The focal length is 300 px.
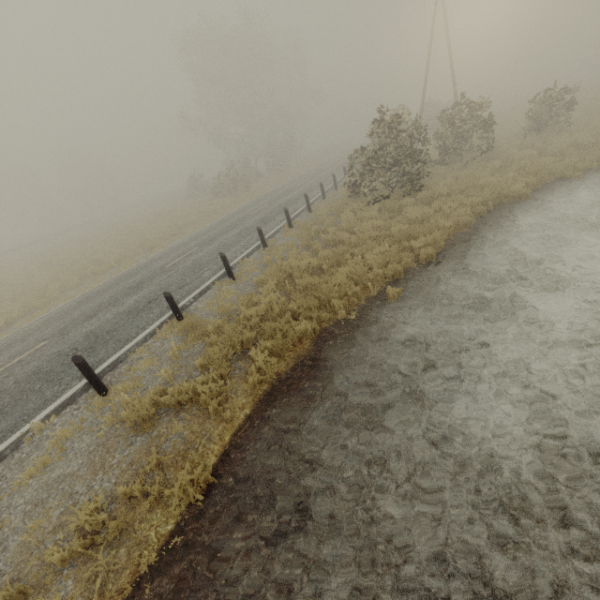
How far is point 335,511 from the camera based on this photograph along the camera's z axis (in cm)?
364

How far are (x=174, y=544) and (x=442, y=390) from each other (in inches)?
168

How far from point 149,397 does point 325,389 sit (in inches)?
127

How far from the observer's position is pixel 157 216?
3222 centimetres

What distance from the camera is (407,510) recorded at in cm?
348

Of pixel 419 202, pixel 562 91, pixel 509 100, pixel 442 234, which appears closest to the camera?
pixel 442 234

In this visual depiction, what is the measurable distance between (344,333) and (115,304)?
859 centimetres

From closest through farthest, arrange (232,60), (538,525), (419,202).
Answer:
(538,525), (419,202), (232,60)

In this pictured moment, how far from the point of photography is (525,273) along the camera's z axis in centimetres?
693

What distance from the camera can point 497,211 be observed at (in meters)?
10.3

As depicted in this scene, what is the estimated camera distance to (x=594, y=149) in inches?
482

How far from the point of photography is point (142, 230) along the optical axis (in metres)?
24.9

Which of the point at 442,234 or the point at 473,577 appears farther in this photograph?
the point at 442,234

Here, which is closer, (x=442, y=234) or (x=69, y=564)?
(x=69, y=564)

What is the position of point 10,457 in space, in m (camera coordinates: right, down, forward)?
(-5.32, 2.89, 5.52)

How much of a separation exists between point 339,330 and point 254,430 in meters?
2.82

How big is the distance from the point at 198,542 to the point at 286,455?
1.46m

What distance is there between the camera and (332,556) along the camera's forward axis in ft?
10.7

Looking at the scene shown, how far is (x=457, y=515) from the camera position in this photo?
131 inches

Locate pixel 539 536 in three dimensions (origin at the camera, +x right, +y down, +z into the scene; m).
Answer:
(2.41, 2.38, 3.02)

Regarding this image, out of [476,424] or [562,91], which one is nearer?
[476,424]

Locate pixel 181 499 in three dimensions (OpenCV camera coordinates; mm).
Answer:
(-1657, 2783, 4191)
